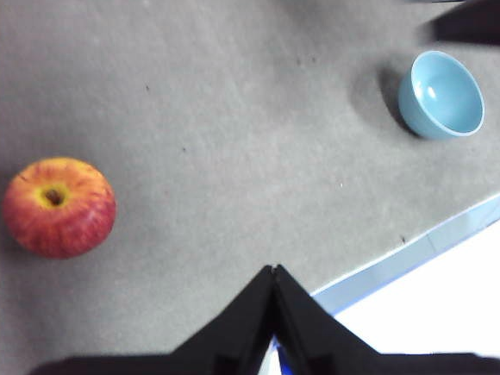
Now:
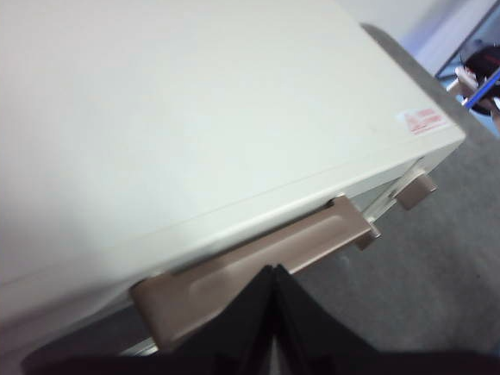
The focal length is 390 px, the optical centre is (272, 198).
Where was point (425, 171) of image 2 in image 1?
out of view
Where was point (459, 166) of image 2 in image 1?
out of view
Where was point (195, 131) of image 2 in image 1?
out of view
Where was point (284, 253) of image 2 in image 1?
out of view
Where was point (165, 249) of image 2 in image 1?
out of view
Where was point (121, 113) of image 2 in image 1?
out of view
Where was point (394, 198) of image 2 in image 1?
out of view
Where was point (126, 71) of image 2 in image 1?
out of view
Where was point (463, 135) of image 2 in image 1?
out of view
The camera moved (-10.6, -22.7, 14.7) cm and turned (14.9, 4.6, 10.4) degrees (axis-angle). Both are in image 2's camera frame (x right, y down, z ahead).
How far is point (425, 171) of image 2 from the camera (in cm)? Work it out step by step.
Same point in image 1: out of view, so can't triangulate
Depth by eye ~ 33.4 cm
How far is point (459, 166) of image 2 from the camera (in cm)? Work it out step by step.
Same point in image 1: out of view, so can't triangulate
Depth by eye ~ 69.0 cm
